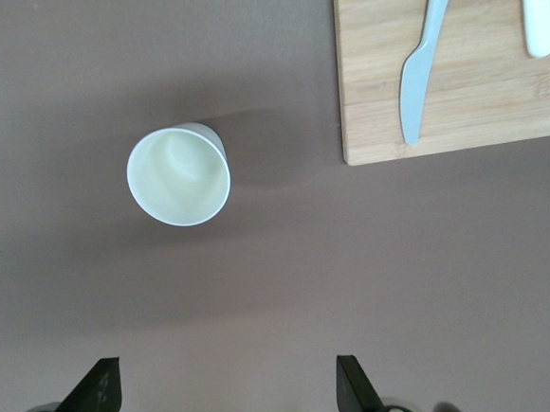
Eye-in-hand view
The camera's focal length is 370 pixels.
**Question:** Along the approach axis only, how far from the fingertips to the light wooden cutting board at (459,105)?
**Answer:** Something like 168mm.

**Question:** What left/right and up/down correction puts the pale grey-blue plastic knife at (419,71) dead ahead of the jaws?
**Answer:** Correction is 151mm to the right and 174mm up.

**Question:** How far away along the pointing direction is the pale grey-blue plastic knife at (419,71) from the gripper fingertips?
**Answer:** Roughly 159mm ahead of the tips.

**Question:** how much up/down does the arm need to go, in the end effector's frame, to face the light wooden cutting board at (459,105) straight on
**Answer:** Roughly 148mm up.

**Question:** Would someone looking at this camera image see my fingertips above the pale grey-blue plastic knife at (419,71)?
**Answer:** No.

